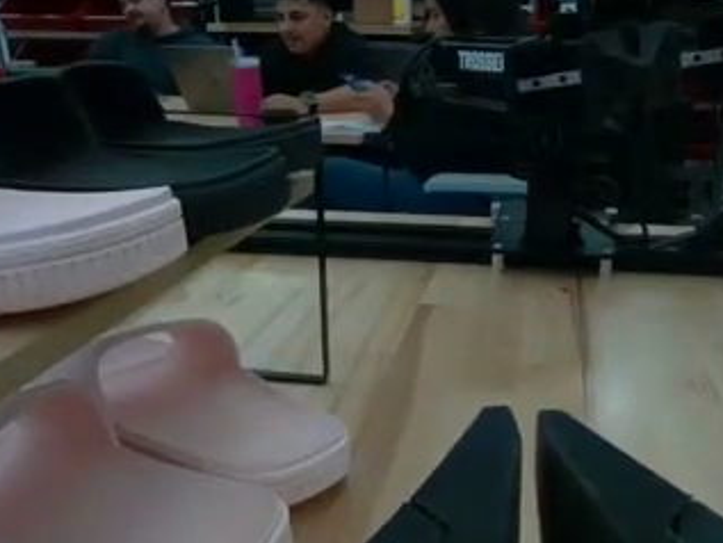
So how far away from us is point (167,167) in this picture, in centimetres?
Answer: 35.2 centimetres
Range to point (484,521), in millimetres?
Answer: 68 millimetres
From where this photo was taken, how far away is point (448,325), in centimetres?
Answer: 62.0 centimetres
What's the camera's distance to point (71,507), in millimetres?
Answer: 356 millimetres
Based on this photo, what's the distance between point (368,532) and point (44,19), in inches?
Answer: 202.6 inches
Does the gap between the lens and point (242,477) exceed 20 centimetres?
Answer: Yes
